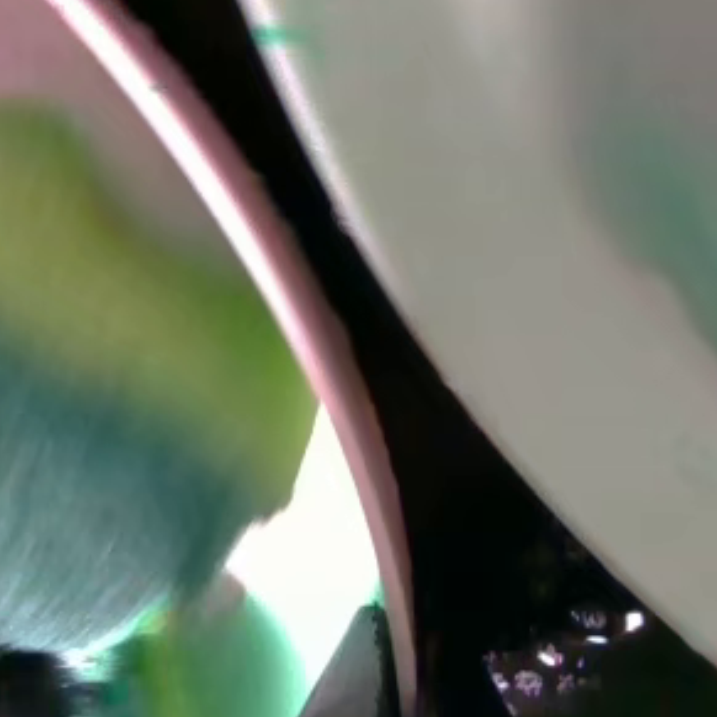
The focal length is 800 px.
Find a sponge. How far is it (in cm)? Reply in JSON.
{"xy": [40, 405], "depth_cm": 9.9}
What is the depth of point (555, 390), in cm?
7.7
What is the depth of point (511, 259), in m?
0.076
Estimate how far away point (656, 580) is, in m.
0.076
